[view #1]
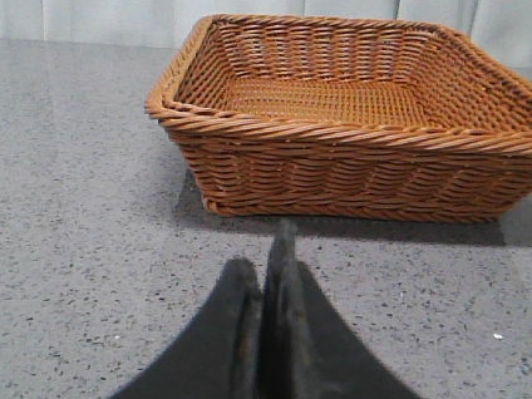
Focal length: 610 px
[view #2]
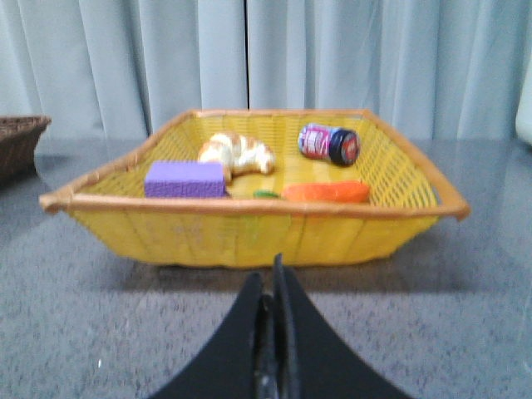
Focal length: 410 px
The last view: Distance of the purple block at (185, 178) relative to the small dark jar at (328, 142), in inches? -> Approximately 10.9 inches.
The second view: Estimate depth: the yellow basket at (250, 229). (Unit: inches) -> Depth: 11.1 inches.
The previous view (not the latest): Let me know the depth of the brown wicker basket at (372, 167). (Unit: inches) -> The depth is 12.6 inches.
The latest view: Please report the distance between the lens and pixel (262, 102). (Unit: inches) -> I'd say 29.6 inches.
